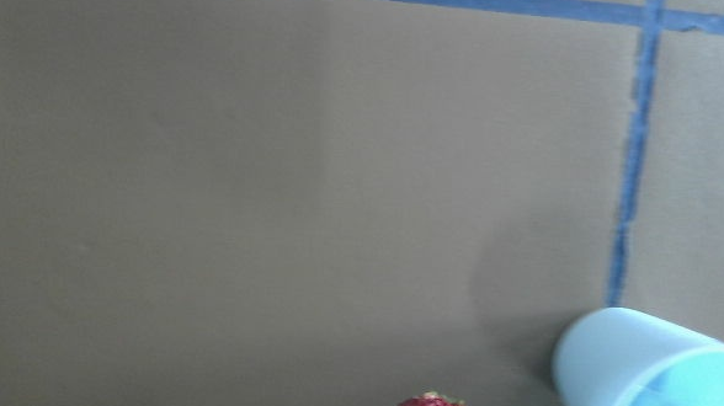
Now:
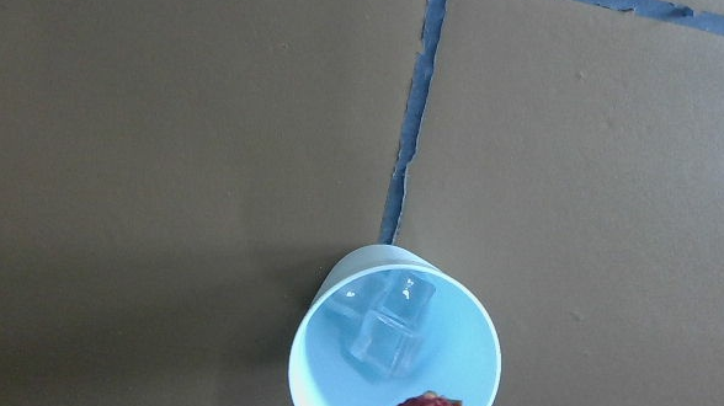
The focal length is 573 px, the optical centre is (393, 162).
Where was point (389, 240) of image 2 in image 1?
[615, 302]
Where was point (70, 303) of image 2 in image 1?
[316, 390]
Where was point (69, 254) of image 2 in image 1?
[312, 343]
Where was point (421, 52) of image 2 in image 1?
[634, 111]
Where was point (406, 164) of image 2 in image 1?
[626, 223]
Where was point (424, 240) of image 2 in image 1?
[649, 297]
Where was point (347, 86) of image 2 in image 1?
[564, 154]
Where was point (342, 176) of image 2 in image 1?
[566, 242]
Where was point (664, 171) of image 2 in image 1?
out of view
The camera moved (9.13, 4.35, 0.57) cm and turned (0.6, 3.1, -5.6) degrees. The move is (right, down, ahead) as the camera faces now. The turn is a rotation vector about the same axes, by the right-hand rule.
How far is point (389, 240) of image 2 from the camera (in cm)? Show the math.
Same point in image 1: (615, 302)
Lens distortion: small
With the camera's turn undone = (615, 302) rotated by (-0.6, -3.1, 5.6) degrees = (566, 325)
Parallax in x = 566 − 389 = 177 px
Pixels from centre = 566 − 393 = 173 px
Depth = (focal length × move right − pixels from centre × move ahead) ÷ parallax = (573 × 9.13 − 173 × 0.57) ÷ 177 = (5231.49 − 98.61) ÷ 177 = 5132.88 ÷ 177 = 29.0 cm
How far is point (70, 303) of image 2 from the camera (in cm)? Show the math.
Same point in image 1: (316, 390)
Lens distortion: small
With the camera's turn undone = (316, 390) rotated by (-0.6, -3.1, 5.6) degrees = (261, 389)
Parallax in x = 261 − 70 = 191 px
Pixels from centre = 261 − 393 = -132 px
Depth = (focal length × move right − pixels from centre × move ahead) ÷ parallax = (573 × 9.13 − (-132) × 0.57) ÷ 191 = (5231.49 − (-75.24)) ÷ 191 = 5306.73 ÷ 191 = 27.8 cm
